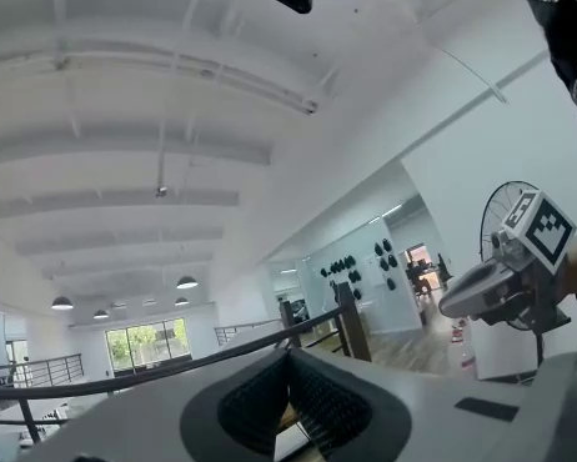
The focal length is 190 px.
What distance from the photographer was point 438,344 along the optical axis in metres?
1.921

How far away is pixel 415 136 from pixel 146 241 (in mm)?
5379

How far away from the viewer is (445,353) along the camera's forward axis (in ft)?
5.272

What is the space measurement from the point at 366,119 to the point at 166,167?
2.914 m

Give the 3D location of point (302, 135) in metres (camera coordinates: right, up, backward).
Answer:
(0.200, 1.337, -2.536)

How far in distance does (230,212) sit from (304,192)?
2.673 m

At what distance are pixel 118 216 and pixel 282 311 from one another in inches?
153.39

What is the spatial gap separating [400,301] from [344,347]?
84.28 inches

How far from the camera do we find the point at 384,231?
11.698 ft

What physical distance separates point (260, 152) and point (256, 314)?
3558mm

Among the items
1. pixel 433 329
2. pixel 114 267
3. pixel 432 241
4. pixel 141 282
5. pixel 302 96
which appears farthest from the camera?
pixel 432 241

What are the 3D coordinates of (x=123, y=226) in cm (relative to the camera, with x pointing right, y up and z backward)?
(-374.1, 21.2, -348.0)

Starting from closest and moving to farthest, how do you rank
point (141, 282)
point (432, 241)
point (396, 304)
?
point (396, 304)
point (141, 282)
point (432, 241)

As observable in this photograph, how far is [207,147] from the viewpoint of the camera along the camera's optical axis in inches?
102.43

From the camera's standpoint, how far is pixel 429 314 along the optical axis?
131.26 inches

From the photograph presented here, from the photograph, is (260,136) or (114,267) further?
(114,267)

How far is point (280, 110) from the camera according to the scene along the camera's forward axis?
8.076ft

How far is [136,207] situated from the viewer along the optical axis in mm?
3202

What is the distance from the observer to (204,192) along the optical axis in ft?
12.266

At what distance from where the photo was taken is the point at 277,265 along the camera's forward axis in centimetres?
505.1

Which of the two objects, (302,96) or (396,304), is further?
(396,304)

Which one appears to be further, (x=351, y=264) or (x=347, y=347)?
(x=351, y=264)

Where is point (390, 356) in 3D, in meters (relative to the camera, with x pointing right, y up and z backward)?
(1.513, -1.789, -2.193)
